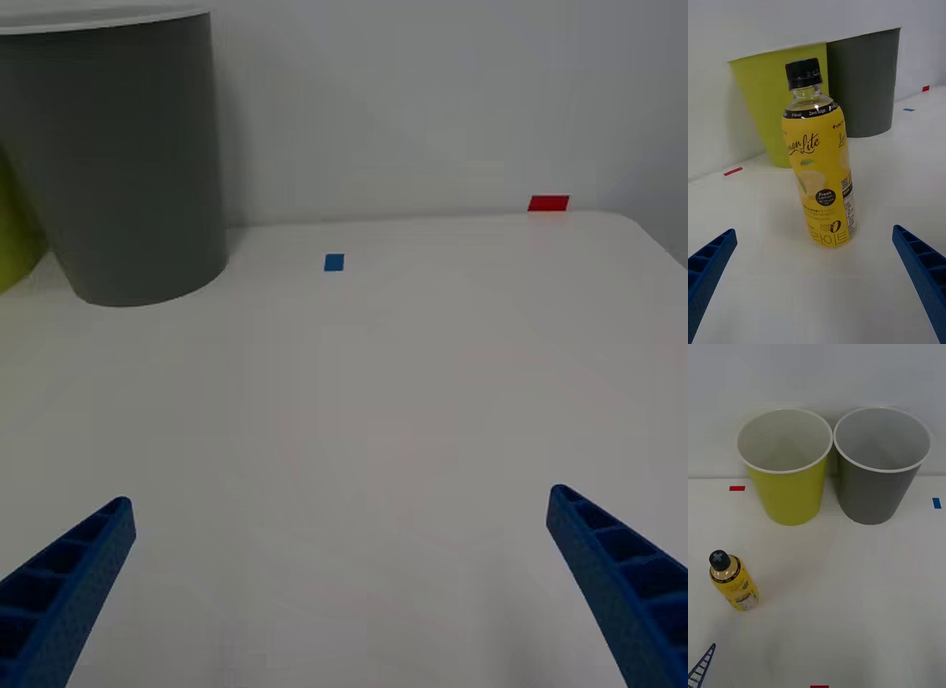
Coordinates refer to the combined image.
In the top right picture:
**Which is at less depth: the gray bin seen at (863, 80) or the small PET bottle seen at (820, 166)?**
The small PET bottle.

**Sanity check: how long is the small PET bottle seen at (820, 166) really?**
Around 0.205 meters.

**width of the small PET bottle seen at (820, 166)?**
Around 0.060 meters.

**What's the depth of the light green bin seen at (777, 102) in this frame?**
Around 0.388 meters.

